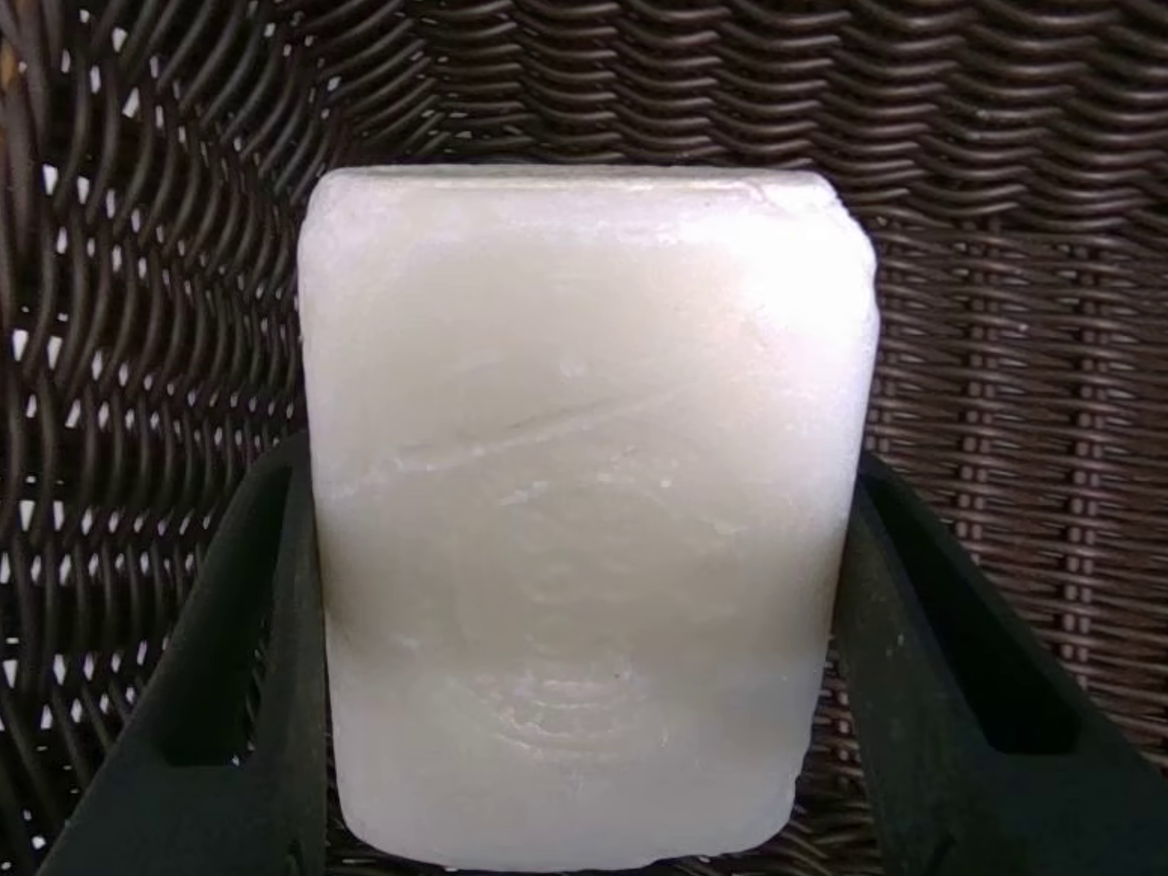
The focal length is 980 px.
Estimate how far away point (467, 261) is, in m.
0.128
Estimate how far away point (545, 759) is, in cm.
15.5
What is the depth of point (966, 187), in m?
0.198
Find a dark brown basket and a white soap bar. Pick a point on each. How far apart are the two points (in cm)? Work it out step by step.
Dark brown basket: at (1134, 136), depth: about 17.6 cm
White soap bar: at (590, 329), depth: about 13.0 cm
Difference in the image plane: about 11.3 cm
Depth difference = 17.6 - 13.0 = 4.6 cm
Straight-line distance = sqrt(difference in the image plane^2 + depth difference^2) = sqrt(11.3^2 + 4.6^2) = 12.2 cm
